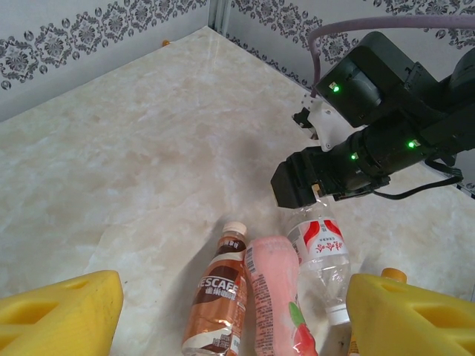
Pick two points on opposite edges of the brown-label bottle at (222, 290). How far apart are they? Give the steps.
True span ≈ 5.5 cm
Edge pixels: (197, 286), (246, 295)
Apparent span = sqrt((246 - 197)^2 + (295 - 286)^2) = 50 px
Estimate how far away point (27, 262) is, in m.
0.346
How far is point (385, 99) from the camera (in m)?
0.245
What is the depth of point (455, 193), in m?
0.531
